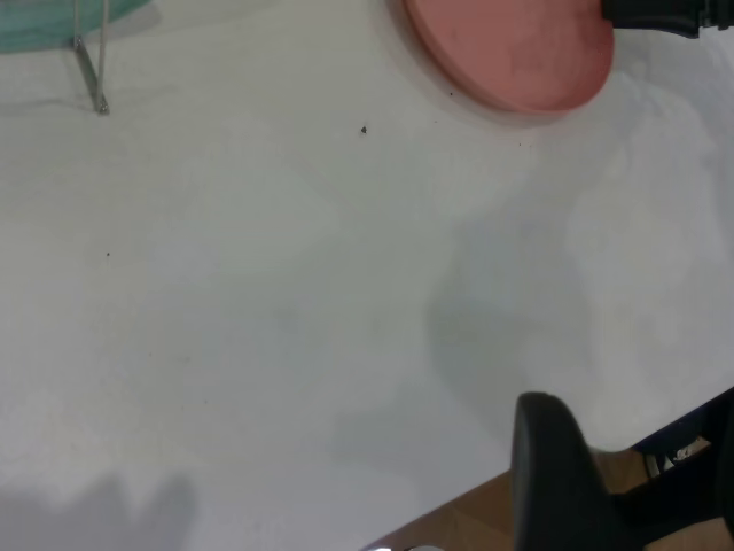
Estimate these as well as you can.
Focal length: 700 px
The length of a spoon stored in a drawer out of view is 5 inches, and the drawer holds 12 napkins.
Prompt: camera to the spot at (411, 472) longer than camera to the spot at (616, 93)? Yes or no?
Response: no

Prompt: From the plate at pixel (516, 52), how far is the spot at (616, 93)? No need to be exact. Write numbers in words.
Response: seven centimetres

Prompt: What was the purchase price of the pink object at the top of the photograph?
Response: The photograph cannot show this.

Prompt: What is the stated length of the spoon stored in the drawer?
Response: 5 inches

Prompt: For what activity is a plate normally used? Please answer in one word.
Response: Eating

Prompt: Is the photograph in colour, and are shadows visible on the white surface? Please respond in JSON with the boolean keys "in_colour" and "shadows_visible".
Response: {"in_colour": true, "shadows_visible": true}

